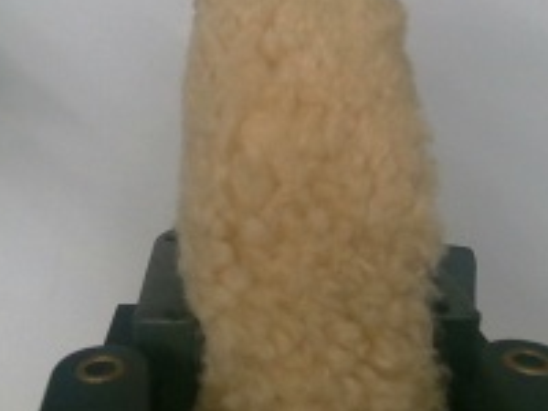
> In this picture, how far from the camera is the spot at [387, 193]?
About 3.1 in.
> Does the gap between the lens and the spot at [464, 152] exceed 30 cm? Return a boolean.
False
